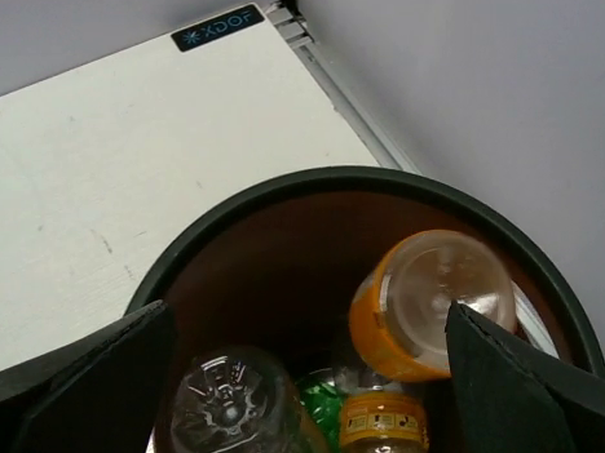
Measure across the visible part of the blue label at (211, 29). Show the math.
Real size ≈ 10.9 cm
Opposite edges: (176, 43), (259, 12)
Apparent size = sqrt((259 - 176)^2 + (43 - 12)^2) = 89 px
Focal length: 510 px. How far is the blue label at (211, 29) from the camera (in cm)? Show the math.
Distance from the camera = focal length * real size / apparent size = 510 * 10.9 / 89 = 62.5 cm
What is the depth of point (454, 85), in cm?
45.8
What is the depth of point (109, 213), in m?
0.49
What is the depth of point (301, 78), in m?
0.57
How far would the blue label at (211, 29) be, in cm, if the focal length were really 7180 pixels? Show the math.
Distance from the camera = focal length * real size / apparent size = 7180 * 10.9 / 89 = 879.3 cm
